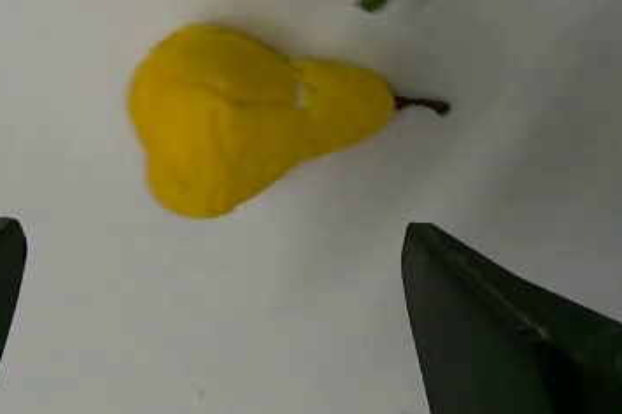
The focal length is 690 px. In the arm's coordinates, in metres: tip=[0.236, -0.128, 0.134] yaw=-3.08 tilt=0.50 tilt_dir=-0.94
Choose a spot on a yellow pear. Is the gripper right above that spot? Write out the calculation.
Yellow pear: at (230, 113)
Spot straight below the gripper: (287, 107)
Error right in the picture ≈ -0.014 m
Error up in the picture ≈ 0.003 m
Picture right, in the arm's axes = (cos(yaw), sin(yaw)) = (cos(-3.08), sin(-3.08)) = (-0.998, -0.062)
Picture up, in the arm's axes = (-sin(yaw), cos(yaw)) = (0.062, -0.998)
Move = error right × picture right + error up × picture up = -0.014 × (-0.998, -0.062) + 0.003 × (0.062, -0.998) = (0.014, -0.002) m
Target = tip + move = (0.236, -0.128) + (0.014, -0.002) = (0.250, -0.130) m
Distance to move = √(0.014² + (-0.002)²) = 0.014 m
Lined up (within 0.02 m)? 0.014 < 0.02, so yes
